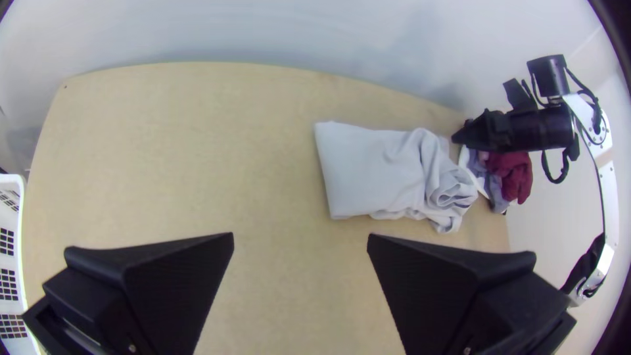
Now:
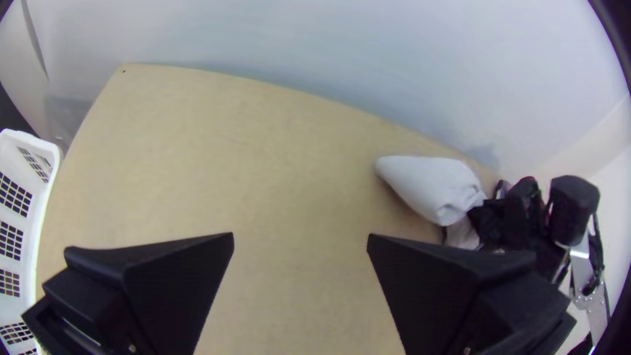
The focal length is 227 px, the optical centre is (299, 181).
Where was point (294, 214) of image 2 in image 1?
[235, 184]
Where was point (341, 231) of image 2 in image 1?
[288, 192]
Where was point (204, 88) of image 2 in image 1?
[137, 82]
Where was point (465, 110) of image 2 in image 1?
[414, 52]
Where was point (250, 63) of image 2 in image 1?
[178, 47]
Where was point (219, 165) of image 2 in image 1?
[157, 152]
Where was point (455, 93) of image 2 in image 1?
[398, 36]
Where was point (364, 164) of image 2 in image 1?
[305, 121]
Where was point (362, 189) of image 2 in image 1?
[306, 147]
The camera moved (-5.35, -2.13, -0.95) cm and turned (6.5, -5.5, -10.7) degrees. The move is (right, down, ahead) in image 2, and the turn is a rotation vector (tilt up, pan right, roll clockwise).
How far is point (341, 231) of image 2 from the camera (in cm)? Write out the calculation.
Match in image 1: (288, 192)
Lens distortion: small
Without the rotation = (288, 192) rotated by (-6.5, 5.5, 10.7) degrees = (305, 218)
Disparity in x = 305 - 341 = -36 px
Pixels from centre = 305 - 299 = 6 px
Depth = (focal length * move right - pixels from centre * move ahead) / disparity = (227 * (-5.35) - 6 * (-0.95)) / (-36) = (-1214.45 - (-5.7)) / (-36) = -1208.75 / (-36) = 33.6 cm
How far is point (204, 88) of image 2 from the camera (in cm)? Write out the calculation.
Match in image 1: (137, 82)
Lens distortion: too large to triangulate
Depth by eye: about 35.6 cm
